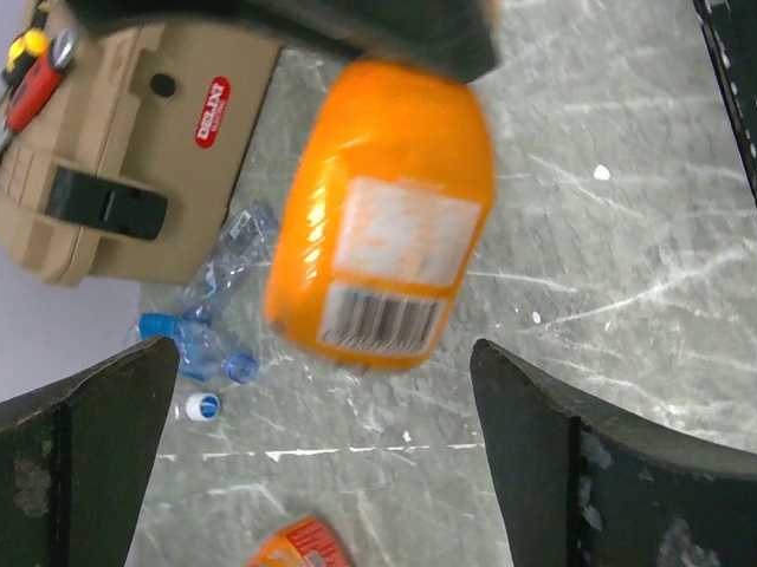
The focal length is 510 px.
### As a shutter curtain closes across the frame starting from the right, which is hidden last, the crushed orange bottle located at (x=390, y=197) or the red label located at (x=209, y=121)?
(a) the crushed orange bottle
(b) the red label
(b) the red label

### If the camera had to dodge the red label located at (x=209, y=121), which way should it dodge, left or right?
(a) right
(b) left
(a) right

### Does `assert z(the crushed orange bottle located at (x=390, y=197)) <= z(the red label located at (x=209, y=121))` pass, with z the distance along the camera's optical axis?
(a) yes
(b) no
(a) yes

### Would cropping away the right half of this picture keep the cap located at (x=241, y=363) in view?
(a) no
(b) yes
(b) yes

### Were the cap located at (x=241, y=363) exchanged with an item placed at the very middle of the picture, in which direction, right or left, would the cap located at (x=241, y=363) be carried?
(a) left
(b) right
(b) right

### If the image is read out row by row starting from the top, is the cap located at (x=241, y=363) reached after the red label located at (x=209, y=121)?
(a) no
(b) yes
(b) yes

